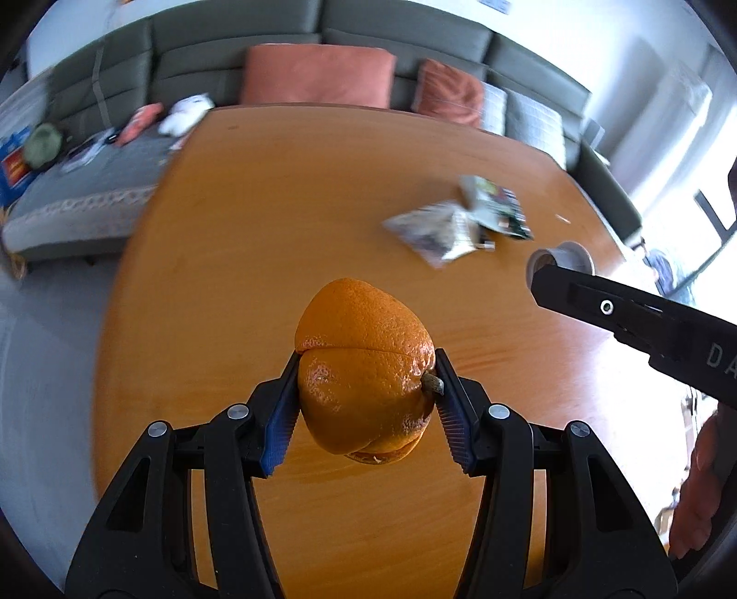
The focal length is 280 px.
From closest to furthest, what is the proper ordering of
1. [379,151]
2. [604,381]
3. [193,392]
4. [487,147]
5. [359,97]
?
[193,392] → [604,381] → [379,151] → [487,147] → [359,97]

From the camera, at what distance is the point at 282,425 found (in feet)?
0.254

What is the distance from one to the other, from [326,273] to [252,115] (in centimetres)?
33.5

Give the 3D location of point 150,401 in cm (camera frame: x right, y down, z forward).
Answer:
(-15.7, 7.6, 14.7)

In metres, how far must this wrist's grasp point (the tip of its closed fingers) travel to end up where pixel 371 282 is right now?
0.116

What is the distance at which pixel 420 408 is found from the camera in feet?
0.283

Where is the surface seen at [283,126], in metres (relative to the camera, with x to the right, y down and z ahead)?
(-0.127, -0.245, 0.352)

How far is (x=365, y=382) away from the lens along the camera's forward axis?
0.267ft

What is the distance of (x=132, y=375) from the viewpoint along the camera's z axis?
0.496ft

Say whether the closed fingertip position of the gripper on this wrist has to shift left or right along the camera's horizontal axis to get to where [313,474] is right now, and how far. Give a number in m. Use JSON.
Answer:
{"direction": "left", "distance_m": 0.036}

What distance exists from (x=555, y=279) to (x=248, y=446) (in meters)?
0.114

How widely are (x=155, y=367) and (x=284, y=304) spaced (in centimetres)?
11.6

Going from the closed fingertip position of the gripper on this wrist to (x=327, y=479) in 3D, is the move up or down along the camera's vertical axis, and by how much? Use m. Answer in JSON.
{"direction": "down", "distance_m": 0.083}

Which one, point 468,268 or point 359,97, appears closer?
point 468,268

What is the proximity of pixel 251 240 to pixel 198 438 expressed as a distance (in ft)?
0.667

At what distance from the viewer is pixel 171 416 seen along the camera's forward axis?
14.7 centimetres

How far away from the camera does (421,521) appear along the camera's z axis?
14.4cm

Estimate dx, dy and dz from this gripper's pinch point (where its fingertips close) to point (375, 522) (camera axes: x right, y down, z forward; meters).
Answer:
(0.003, 0.113, 0.010)

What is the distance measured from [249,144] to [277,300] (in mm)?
244

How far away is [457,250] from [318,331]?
0.203m

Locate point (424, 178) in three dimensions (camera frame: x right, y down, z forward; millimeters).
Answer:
(69, -149, 339)

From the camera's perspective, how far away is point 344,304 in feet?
0.305

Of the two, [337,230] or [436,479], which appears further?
[337,230]

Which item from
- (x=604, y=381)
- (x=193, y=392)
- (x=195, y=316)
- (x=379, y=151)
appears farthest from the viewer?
(x=379, y=151)

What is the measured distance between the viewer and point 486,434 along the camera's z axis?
6.5cm

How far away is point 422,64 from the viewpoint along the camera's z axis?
2.918 ft

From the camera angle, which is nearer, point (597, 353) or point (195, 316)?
point (195, 316)
